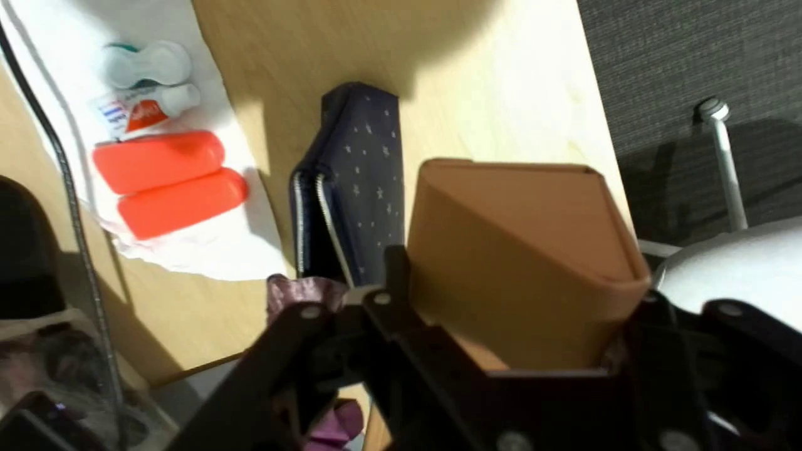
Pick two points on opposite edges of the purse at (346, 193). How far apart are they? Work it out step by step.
Physical size: about 13.4 cm
Endpoints: (346, 83), (346, 281)
Size in the image = 281 - 83 = 198 px
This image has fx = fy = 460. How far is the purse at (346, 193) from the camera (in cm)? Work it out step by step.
Depth = focal length * physical size / size in the image = 460 * 13.4 / 198 = 31.1 cm
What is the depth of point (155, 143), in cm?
36.7
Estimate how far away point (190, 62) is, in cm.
34.4
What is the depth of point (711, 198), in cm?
117.5
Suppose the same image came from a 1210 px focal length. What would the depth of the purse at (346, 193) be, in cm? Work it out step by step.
Depth = focal length * physical size / size in the image = 1210 * 13.4 / 198 = 81.9 cm
